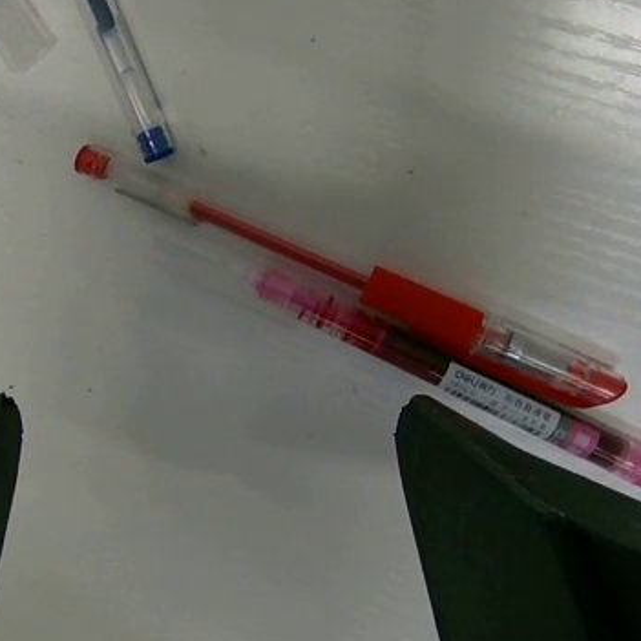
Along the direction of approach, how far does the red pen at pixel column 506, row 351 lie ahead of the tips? 2.3 centimeters
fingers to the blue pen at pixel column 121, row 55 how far 9.3 centimeters
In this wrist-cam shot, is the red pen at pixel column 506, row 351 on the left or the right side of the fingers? Right
